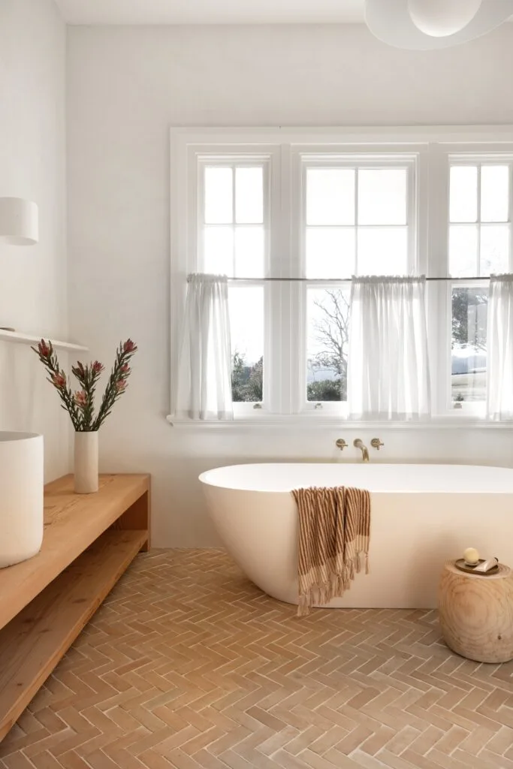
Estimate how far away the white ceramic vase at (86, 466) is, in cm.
289.6
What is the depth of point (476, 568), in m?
2.286
